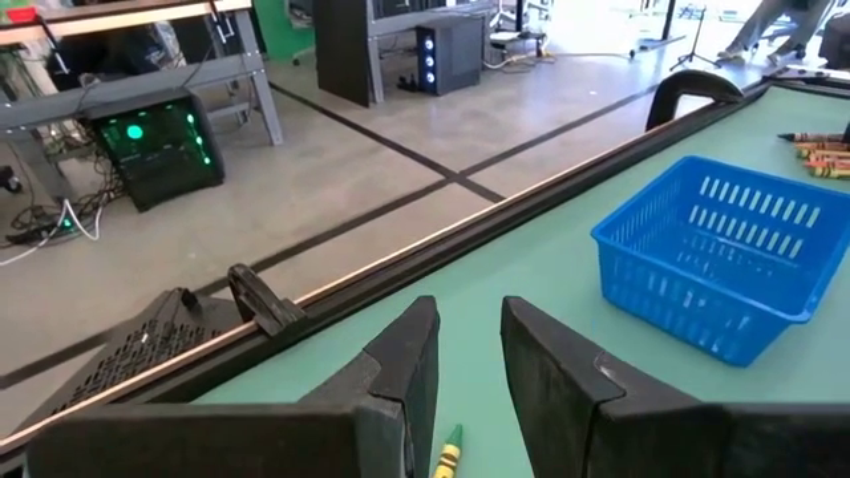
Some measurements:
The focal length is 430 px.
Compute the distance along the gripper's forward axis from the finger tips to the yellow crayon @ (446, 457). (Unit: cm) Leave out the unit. 7.2
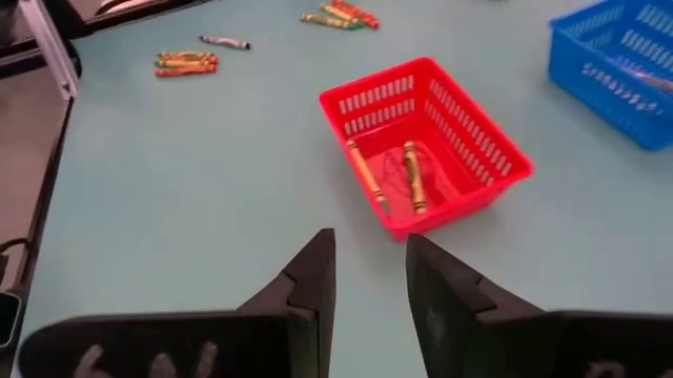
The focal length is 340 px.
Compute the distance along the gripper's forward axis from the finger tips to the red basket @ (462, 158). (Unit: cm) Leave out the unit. 20.2
